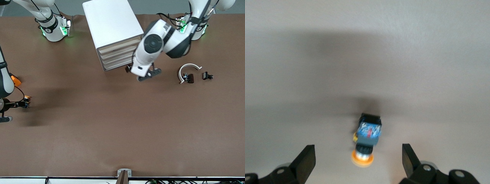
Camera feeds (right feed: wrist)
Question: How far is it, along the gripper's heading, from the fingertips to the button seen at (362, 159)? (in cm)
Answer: I'd say 6.8 cm.

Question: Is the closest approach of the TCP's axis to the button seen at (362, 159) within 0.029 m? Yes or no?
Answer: no

